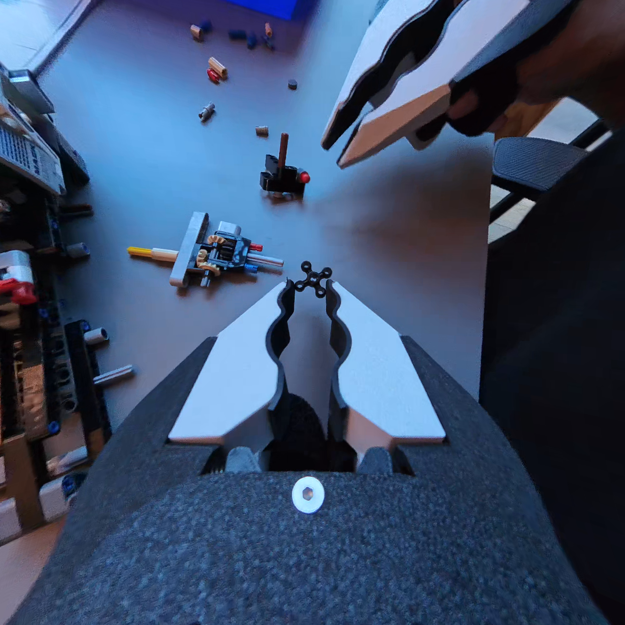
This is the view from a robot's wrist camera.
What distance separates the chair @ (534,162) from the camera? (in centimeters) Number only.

30.8

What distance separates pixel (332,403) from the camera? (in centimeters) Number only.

7.7

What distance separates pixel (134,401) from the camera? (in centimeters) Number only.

14.0

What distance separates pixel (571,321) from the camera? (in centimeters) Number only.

15.3

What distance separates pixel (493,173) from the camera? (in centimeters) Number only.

30.6

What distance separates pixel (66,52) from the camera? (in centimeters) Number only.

20.6

